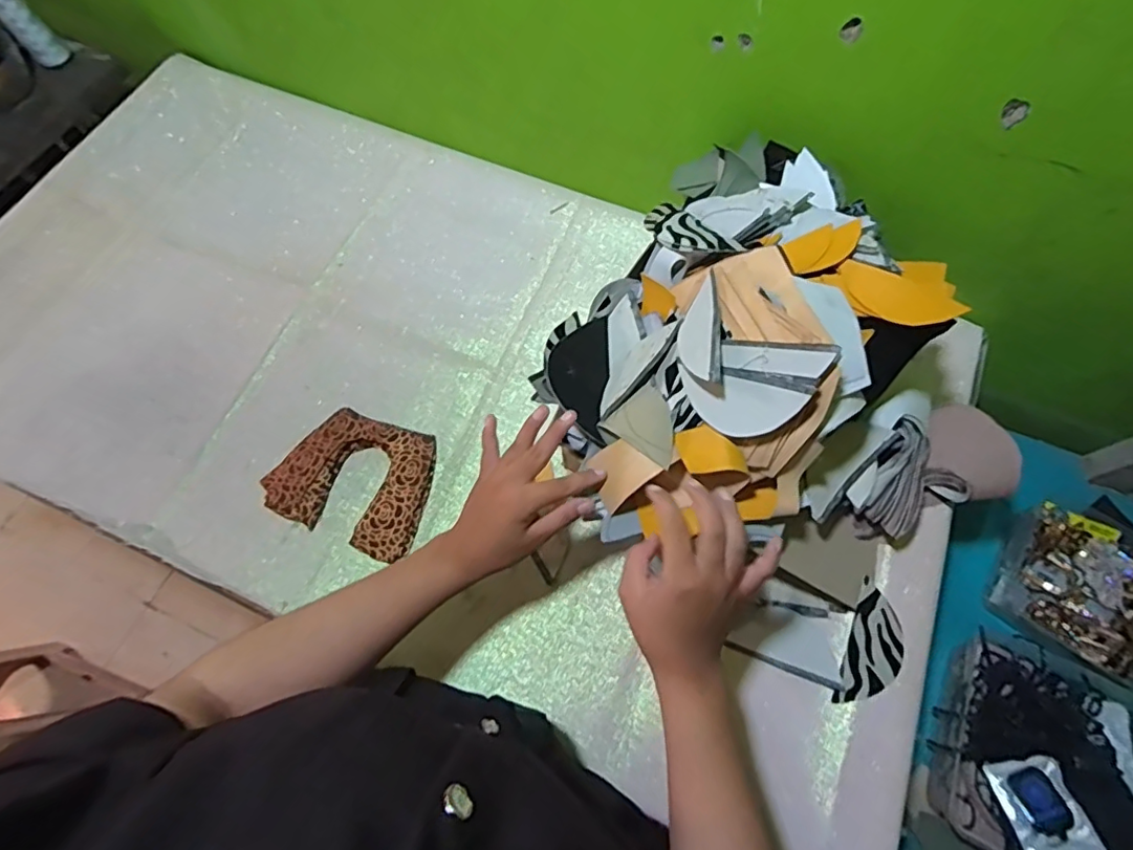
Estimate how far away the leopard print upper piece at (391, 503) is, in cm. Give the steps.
Endpoints: (259, 481), (416, 534)
Real size ≈ 17.6 cm
Size in the image = sqrt((416 - 259)^2 + (534 - 481)^2) = 166 px
Focal length ≈ 600 px
Depth = focal length * real size / size in the image = 600 * 17.6 / 166 = 63.6 cm
